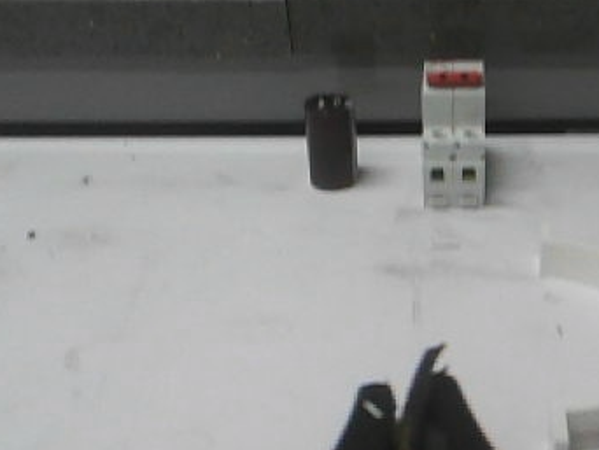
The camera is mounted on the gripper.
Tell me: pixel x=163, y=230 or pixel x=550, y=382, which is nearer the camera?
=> pixel x=550, y=382
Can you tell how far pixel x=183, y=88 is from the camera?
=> 59 cm
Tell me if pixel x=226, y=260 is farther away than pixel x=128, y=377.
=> yes
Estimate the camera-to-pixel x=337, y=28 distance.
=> 54 cm
